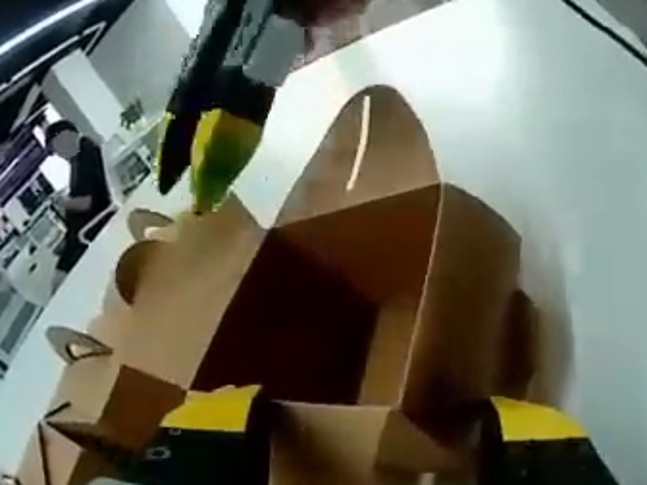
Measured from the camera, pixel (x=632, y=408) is 0.12 m away.
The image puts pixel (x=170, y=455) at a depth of 0.08 m.
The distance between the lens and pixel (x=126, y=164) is 3.69 m.
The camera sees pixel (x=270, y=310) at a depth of 0.19 m.
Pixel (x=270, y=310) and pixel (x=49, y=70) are 6.09 m apart.
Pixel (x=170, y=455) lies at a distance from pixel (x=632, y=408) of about 0.16 m.
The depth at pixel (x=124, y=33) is 4.53 m.
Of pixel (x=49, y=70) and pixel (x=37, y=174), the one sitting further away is pixel (x=49, y=70).
